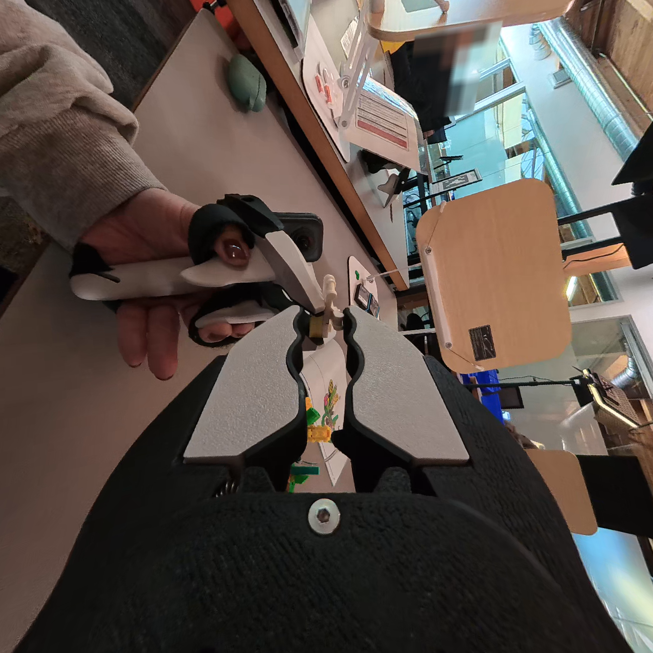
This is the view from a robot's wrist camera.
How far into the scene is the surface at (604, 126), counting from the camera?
324.8cm.
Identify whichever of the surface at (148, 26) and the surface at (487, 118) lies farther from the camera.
The surface at (487, 118).
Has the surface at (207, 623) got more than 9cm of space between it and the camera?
No.
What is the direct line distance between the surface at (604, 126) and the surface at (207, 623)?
520.9cm.
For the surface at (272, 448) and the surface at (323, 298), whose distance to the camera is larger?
The surface at (323, 298).
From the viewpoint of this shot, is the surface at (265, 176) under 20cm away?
No.
